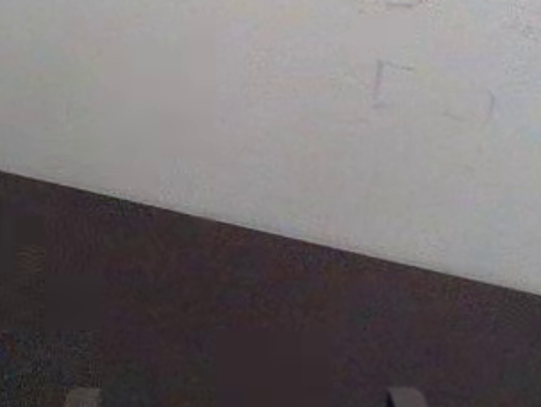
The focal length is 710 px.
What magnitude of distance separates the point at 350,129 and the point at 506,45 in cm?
9.0

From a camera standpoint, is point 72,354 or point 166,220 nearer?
point 72,354

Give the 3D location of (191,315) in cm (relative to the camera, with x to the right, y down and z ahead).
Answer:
(-3.8, 5.4, 34.1)

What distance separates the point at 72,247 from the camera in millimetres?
359

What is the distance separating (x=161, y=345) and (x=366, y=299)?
0.397ft

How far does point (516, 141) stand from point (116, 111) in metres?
0.222

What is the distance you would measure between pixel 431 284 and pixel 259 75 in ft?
0.503

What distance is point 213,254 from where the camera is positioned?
0.385 metres

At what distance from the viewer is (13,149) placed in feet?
1.338

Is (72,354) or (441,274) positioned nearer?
(72,354)

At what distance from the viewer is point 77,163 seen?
1.347 feet

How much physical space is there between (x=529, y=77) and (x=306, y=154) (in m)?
0.123

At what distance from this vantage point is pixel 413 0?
14.15 inches

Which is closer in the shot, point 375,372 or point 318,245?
point 375,372

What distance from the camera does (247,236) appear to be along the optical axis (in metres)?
0.405

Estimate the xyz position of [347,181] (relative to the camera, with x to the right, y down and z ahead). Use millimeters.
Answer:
(43, -13, 408)

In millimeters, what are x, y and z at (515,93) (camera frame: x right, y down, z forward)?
(128, -58, 380)

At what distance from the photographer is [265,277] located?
0.378 metres

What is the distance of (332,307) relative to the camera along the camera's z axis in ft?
1.221

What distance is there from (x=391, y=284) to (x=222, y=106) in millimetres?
137

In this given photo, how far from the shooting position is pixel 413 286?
0.404 metres
